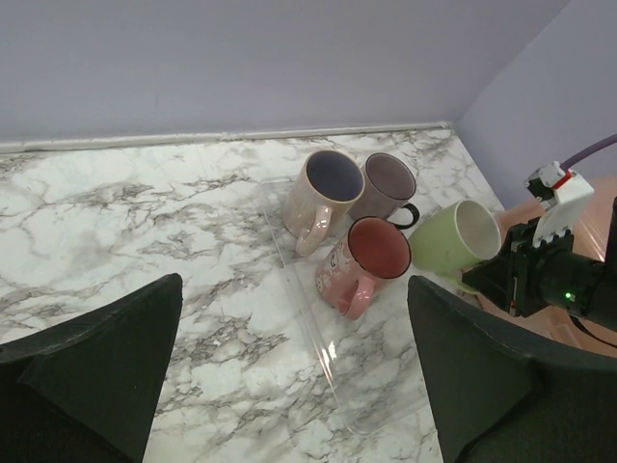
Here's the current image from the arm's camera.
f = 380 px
The handle at (309,240) is located 337 mm from the end effector's fingertips.
